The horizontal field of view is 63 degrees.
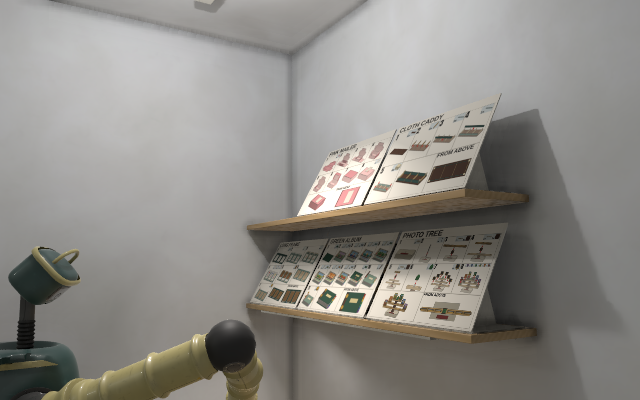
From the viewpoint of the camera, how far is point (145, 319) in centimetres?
207.5

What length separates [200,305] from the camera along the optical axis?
2.196 m

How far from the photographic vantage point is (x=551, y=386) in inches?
50.61

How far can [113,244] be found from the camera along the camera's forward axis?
2.044 meters

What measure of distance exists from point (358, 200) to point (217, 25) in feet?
3.611

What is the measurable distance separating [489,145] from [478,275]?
0.397 meters

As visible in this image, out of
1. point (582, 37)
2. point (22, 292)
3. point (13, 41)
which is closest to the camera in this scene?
point (582, 37)

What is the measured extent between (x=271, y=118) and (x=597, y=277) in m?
1.631

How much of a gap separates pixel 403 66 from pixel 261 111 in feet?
2.730

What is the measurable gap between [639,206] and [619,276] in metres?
0.160

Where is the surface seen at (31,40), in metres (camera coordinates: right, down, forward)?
(-1.081, -0.598, 1.971)

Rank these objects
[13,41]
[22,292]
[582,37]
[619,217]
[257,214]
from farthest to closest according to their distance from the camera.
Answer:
1. [257,214]
2. [13,41]
3. [22,292]
4. [582,37]
5. [619,217]

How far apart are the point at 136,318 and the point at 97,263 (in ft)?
0.860

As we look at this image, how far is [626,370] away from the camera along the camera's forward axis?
1136mm

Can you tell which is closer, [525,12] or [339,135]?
[525,12]

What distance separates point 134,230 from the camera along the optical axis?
2090mm

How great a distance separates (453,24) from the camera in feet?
5.377

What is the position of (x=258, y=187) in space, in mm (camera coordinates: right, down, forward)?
(-280, -57, 2395)

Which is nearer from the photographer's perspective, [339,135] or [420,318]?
[420,318]

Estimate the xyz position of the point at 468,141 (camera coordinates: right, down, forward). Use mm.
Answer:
(385, -152, 1365)

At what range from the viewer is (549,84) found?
133.7 centimetres

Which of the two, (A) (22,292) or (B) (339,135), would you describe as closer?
(A) (22,292)

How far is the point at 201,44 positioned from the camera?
7.631 ft
